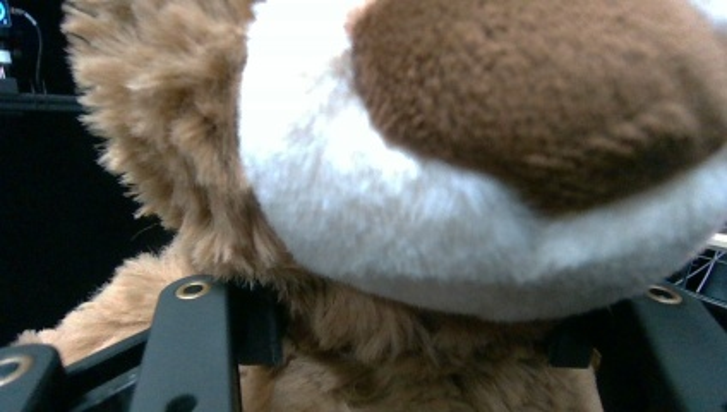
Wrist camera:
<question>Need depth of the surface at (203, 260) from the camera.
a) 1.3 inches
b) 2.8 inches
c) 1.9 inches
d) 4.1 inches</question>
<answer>b) 2.8 inches</answer>
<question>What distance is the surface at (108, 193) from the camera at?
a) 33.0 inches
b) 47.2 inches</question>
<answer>b) 47.2 inches</answer>
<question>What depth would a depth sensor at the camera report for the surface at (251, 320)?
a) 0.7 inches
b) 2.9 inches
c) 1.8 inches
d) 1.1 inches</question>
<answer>b) 2.9 inches</answer>
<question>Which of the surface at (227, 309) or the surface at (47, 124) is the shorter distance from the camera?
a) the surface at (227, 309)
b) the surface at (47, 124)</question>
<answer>a) the surface at (227, 309)</answer>
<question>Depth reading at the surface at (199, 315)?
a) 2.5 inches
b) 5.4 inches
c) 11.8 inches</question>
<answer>a) 2.5 inches</answer>
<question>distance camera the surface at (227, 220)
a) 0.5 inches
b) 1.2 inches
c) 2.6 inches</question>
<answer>c) 2.6 inches</answer>
